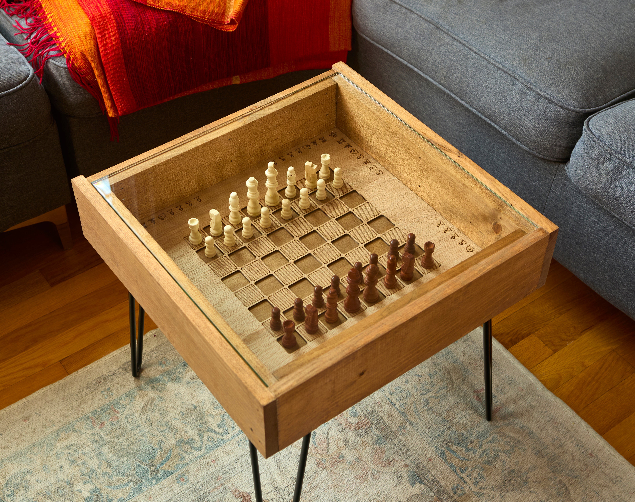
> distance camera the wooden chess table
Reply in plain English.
Measured from the camera, the wooden chess table is 1.53 m away.
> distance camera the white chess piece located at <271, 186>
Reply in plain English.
Measured from the camera, the white chess piece located at <271, 186> is 1.58 m away.
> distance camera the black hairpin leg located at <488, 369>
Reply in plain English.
Measured from the camera, the black hairpin leg located at <488, 369> is 1.62 m away.
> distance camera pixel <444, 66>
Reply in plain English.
Measured from the camera, pixel <444, 66> is 1.89 m away.
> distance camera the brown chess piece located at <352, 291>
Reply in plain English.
Measured from the camera, the brown chess piece located at <352, 291> is 1.43 m away.
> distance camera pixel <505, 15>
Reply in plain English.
Measured from the camera, pixel <505, 15> is 1.86 m away.
